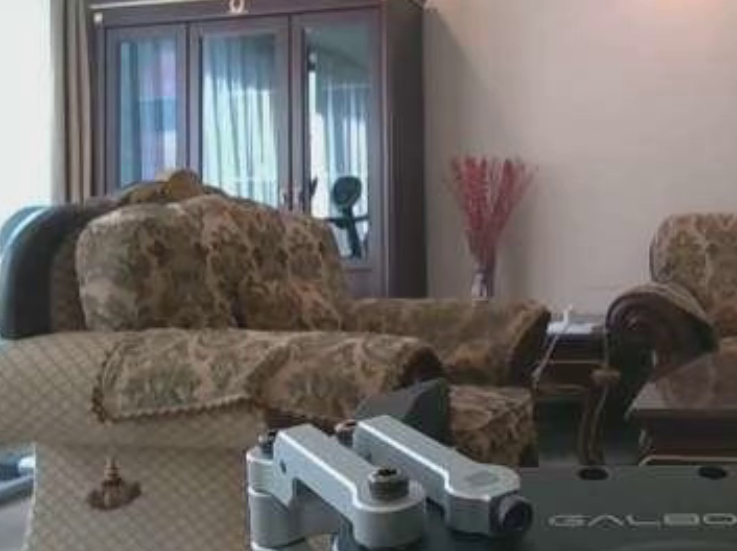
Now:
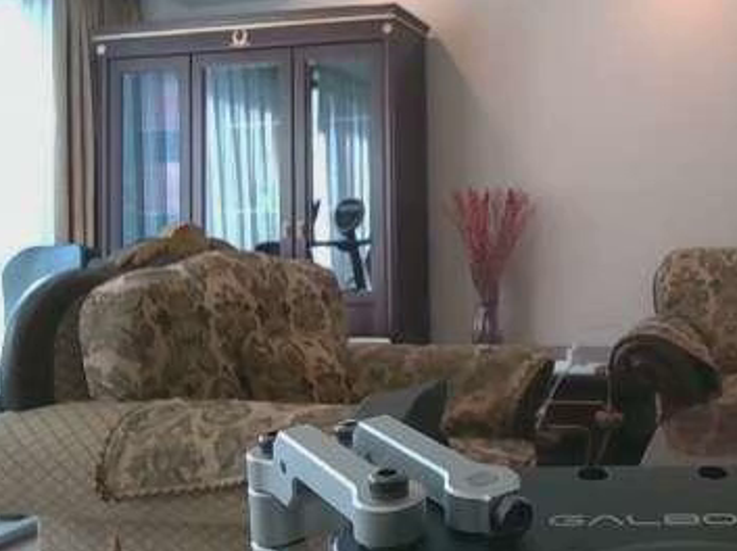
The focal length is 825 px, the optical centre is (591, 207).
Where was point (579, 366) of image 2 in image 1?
[576, 325]
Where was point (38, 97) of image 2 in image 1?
[36, 64]
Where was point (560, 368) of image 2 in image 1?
[557, 328]
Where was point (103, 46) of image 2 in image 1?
[100, 14]
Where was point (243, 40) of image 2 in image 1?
[240, 8]
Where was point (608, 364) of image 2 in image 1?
[605, 322]
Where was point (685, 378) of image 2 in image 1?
[682, 338]
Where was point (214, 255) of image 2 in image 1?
[210, 198]
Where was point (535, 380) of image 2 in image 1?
[532, 332]
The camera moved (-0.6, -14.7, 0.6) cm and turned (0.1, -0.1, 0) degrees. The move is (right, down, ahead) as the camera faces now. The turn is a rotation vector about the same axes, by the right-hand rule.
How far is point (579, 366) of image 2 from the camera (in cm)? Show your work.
Same point in image 1: (576, 325)
Lens distortion: small
Without the rotation = (576, 325) rotated by (-0.1, 0.1, 0) degrees = (577, 326)
Parallax in y = 326 - 366 = -40 px
Pixels from centre = 326 - 207 = 119 px
Depth = (focal length * move down - pixels from centre * move ahead) / parallax = (825 * (-14.7) - 119 * 0.6) / (-40) = (-12127.5 - 71.4) / (-40) = -12198.9 / (-40) = 305.0 cm
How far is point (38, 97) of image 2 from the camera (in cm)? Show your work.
Same point in image 1: (36, 64)
Lens distortion: small
Without the rotation = (36, 64) rotated by (-0.1, 0.1, 0) degrees = (38, 66)
Parallax in y = 66 - 97 = -31 px
Pixels from centre = 66 - 207 = -141 px
Depth = (focal length * move down - pixels from centre * move ahead) / parallax = (825 * (-14.7) - (-141) * 0.6) / (-31) = (-12127.5 - (-84.6)) / (-31) = -12042.9 / (-31) = 388.5 cm
